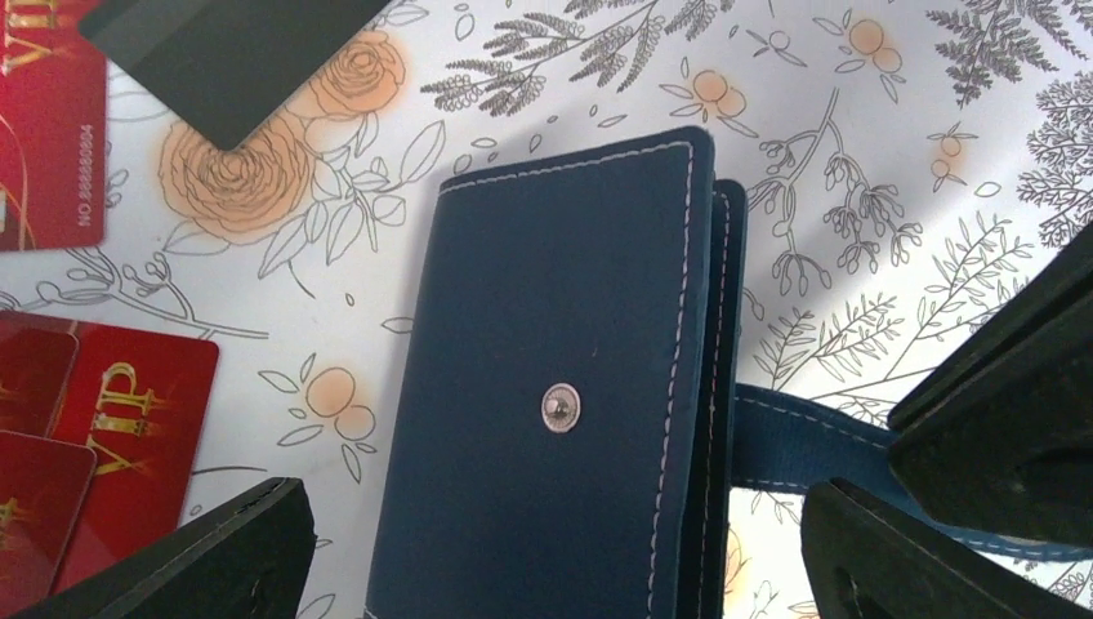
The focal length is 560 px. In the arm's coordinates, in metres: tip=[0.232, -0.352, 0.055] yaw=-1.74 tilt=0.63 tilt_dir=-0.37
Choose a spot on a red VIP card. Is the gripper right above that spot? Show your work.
Red VIP card: at (47, 467)
Where the gripper would land: (557, 506)
Gap right in the picture: about -0.113 m
Gap up in the picture: about 0.005 m
Picture right, in the arm's axes = (cos(yaw), sin(yaw)) = (cos(-1.74), sin(-1.74)) = (-0.168, -0.986)
Picture up, in the arm's axes = (-sin(yaw), cos(yaw)) = (0.986, -0.168)
Move = gap right * picture right + gap up * picture up = -0.113 * (-0.168, -0.986) + 0.005 * (0.986, -0.168) = (0.024, 0.111) m
Goal = tip + move = (0.232, -0.352) + (0.024, 0.111) = (0.256, -0.241) m
Length of the move = sqrt(0.024^2 + 0.111^2) = 0.114 m
Lined up (within 0.02 m)? 0.114 >= 0.02, so no
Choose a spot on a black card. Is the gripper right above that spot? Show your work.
Black card: at (222, 54)
Where the gripper would land: (557, 506)
Gap right in the picture: about -0.084 m
Gap up in the picture: about 0.112 m
Picture right, in the arm's axes = (cos(yaw), sin(yaw)) = (cos(-1.74), sin(-1.74)) = (-0.168, -0.986)
Picture up, in the arm's axes = (-sin(yaw), cos(yaw)) = (0.986, -0.168)
Move = gap right * picture right + gap up * picture up = -0.084 * (-0.168, -0.986) + 0.112 * (0.986, -0.168) = (0.125, 0.064) m
Goal = tip + move = (0.232, -0.352) + (0.125, 0.064) = (0.357, -0.288) m
Length of the move = sqrt(0.125^2 + 0.064^2) = 0.140 m
Lined up (within 0.02 m)? 0.140 >= 0.02, so no
